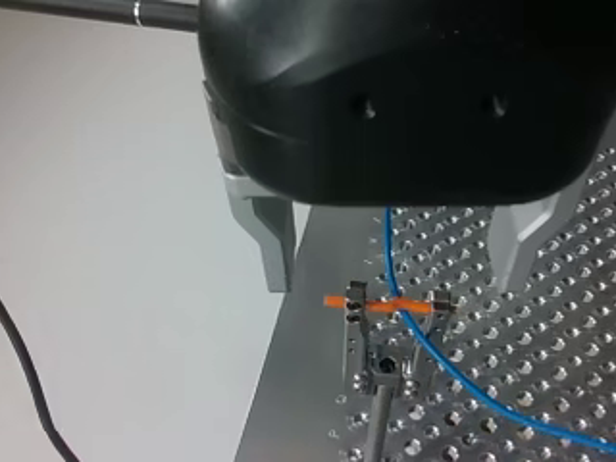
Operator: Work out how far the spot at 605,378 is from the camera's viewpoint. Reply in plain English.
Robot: The distance between the lens and the spot at 605,378 is 13.0 in.
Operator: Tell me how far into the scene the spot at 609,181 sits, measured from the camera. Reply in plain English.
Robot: In camera coordinates, the spot at 609,181 has a depth of 17.1 in.
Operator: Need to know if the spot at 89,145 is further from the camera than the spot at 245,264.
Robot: yep
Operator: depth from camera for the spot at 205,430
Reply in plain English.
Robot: The picture puts the spot at 205,430 at a depth of 13.1 in.
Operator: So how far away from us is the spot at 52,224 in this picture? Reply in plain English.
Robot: The distance from the camera to the spot at 52,224 is 17.7 in.
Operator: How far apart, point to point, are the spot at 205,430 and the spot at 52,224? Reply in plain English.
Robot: The straight-line distance between the spot at 205,430 and the spot at 52,224 is 8.3 in.
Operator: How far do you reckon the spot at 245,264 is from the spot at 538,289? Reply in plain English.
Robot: Measured point to point, the spot at 245,264 and the spot at 538,289 are 7.8 in apart.
